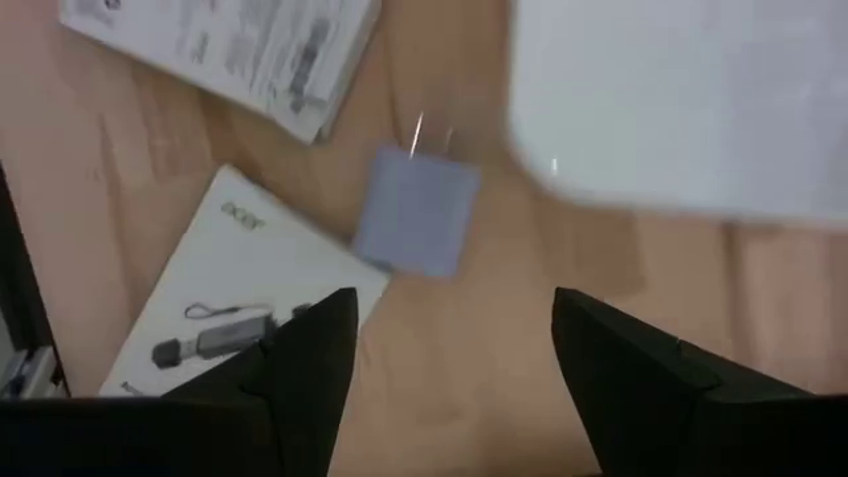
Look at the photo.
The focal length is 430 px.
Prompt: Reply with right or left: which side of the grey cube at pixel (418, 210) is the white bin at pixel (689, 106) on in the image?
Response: right

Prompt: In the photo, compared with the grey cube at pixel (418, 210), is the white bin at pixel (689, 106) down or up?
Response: up

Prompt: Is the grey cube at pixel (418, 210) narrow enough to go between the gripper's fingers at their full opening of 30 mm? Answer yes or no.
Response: no

